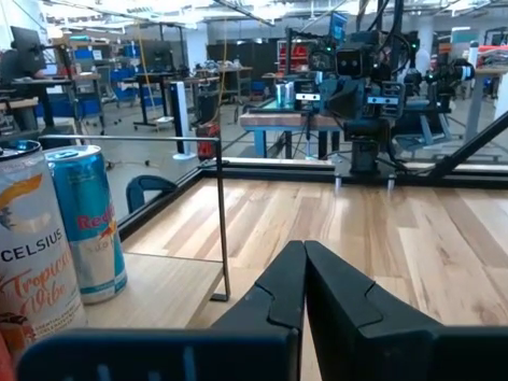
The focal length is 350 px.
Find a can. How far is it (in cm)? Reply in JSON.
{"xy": [75, 161], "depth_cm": 27.8}
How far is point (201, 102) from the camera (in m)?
4.731
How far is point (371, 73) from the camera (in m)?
0.614
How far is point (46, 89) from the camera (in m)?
3.932
